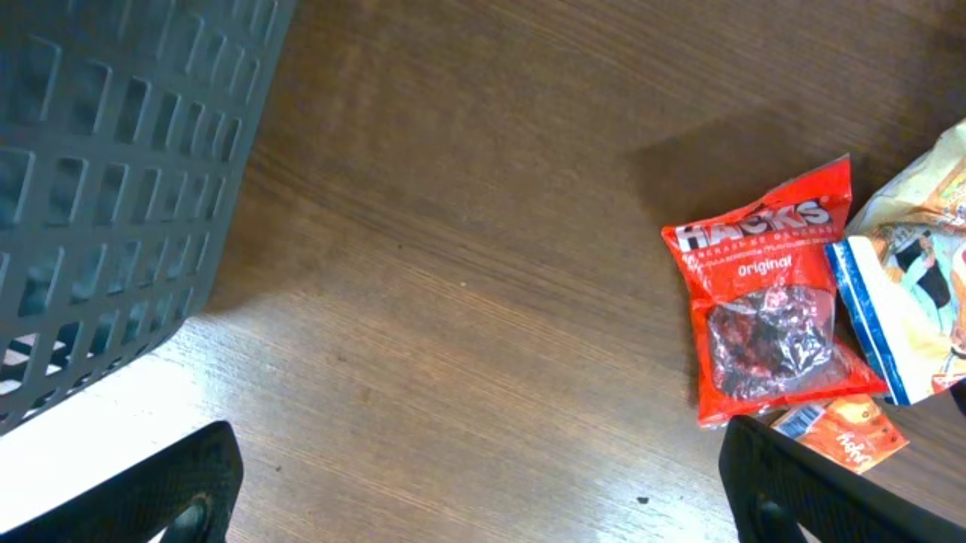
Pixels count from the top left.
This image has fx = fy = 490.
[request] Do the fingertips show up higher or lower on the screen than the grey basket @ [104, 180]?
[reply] lower
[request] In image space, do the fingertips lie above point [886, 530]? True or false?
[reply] true
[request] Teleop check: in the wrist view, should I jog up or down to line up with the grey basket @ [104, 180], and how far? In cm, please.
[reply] up: 1.7 centimetres
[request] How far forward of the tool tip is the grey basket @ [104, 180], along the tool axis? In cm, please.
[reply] 13.0 centimetres
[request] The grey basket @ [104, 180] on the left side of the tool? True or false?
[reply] true
